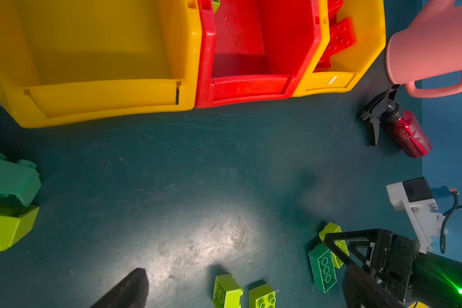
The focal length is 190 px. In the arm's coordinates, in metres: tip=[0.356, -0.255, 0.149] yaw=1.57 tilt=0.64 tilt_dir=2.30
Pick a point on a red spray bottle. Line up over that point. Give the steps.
Red spray bottle: pixel (408, 132)
Where the gripper would land: (181, 200)
Gap right in the image: about 0.426 m
Gap up in the image: about 0.080 m
Image right, in the arm's axes = (cos(yaw), sin(yaw)) = (cos(1.57), sin(1.57)) = (0.001, 1.000)
Image up, in the arm's axes = (-sin(yaw), cos(yaw)) = (-1.000, 0.001)
Move = gap right * image right + gap up * image up = 0.426 * (0.001, 1.000) + 0.080 * (-1.000, 0.001) = (-0.080, 0.426) m
Goal = tip + move = (0.356, -0.255) + (-0.080, 0.426) = (0.276, 0.171) m
Distance to move = sqrt((-0.080)^2 + 0.426^2) = 0.433 m
Already lined up (within 0.02 m)? 0.433 >= 0.02, so no
